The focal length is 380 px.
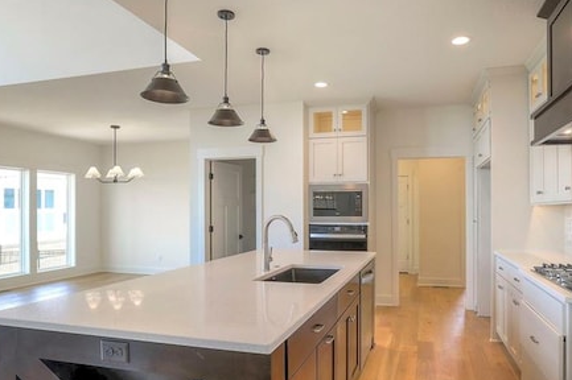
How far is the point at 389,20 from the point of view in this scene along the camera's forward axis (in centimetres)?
276

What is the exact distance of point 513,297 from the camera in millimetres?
2698

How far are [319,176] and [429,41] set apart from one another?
7.15 ft

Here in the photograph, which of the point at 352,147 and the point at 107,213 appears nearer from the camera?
the point at 352,147

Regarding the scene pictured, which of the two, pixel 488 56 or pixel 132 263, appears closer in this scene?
pixel 488 56

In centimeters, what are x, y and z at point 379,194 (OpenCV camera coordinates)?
(131, 7, 513)

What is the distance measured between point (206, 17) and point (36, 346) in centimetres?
231

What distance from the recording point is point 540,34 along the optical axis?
2858 mm

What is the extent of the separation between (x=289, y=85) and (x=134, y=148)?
16.5 ft

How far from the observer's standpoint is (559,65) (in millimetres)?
2222

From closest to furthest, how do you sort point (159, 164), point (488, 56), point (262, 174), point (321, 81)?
point (488, 56)
point (321, 81)
point (262, 174)
point (159, 164)

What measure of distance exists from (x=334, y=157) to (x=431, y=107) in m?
1.52

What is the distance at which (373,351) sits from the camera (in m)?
3.35

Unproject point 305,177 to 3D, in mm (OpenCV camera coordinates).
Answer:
(272, -151, 4824)

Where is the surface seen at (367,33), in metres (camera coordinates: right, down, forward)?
(0.65, -1.22, 2.99)

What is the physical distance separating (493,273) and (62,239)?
25.2 ft

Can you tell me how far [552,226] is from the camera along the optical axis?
3.28m

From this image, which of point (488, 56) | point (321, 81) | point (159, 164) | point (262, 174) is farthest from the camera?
point (159, 164)

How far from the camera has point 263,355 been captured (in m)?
1.19

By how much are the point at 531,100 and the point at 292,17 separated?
2217 mm

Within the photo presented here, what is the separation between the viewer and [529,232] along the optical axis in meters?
3.43

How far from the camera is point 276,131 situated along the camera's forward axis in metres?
4.95

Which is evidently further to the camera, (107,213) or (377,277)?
(107,213)
